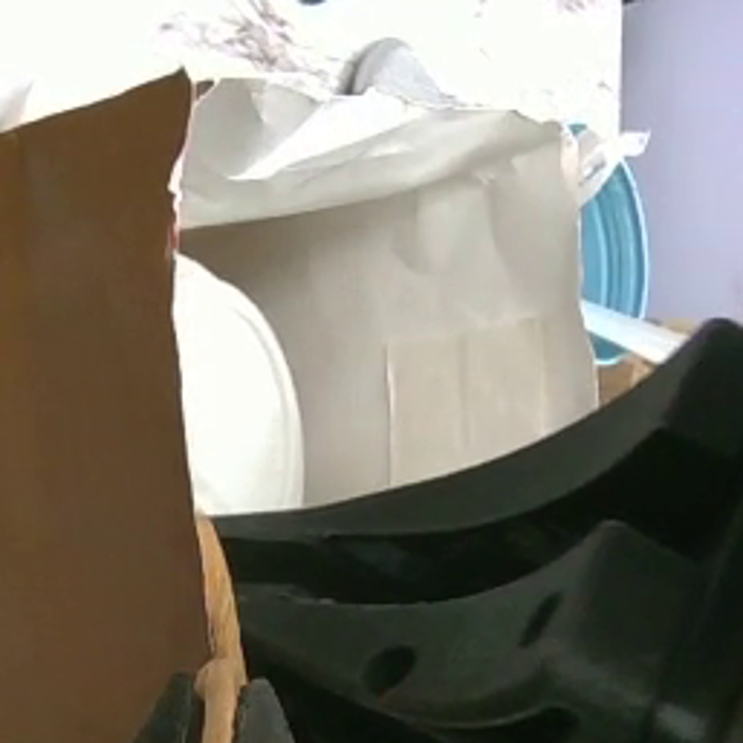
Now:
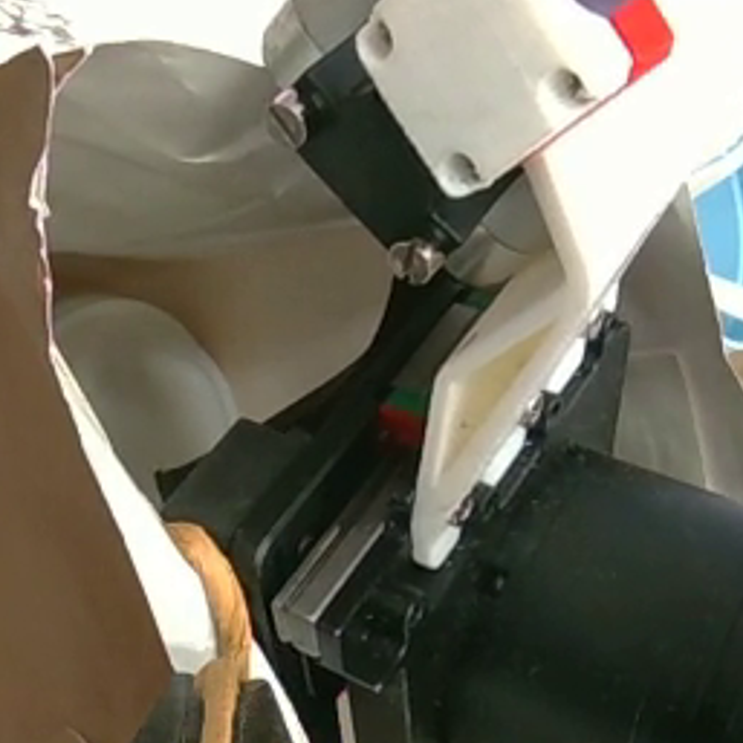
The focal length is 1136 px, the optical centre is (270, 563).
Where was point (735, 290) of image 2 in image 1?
[598, 311]
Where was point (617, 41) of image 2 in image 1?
moved
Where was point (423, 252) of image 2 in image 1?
moved
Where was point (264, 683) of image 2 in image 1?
moved
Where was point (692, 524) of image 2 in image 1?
hidden
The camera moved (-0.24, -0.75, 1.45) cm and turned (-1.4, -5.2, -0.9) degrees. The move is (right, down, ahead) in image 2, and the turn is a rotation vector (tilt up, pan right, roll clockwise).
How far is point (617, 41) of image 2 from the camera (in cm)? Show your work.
In image 1: it moved, so can't triangulate
Depth by eye ≈ 11.8 cm
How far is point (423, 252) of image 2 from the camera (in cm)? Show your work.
In image 1: it moved, so can't triangulate
Depth by eye ≈ 15.9 cm
